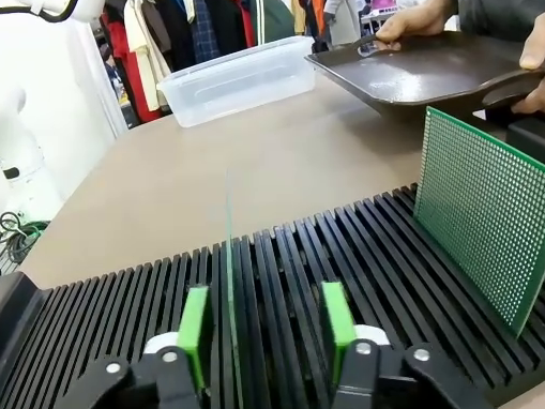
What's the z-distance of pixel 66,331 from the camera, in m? 0.227 m
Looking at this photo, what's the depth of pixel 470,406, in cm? 8.1 cm
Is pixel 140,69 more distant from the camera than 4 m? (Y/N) N
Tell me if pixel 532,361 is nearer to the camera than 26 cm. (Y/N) Y
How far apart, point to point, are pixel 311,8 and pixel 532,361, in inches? 146.6 in
